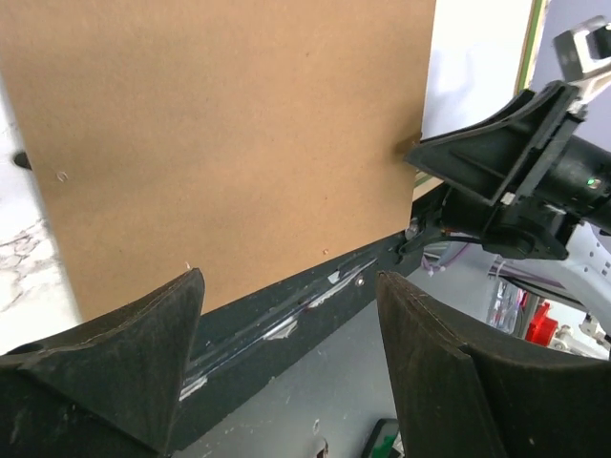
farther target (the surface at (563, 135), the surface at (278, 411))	the surface at (278, 411)
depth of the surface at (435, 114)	42 cm
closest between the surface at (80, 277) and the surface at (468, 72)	the surface at (80, 277)
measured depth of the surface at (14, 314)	19 cm
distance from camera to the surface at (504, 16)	46 cm
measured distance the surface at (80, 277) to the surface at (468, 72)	45 cm
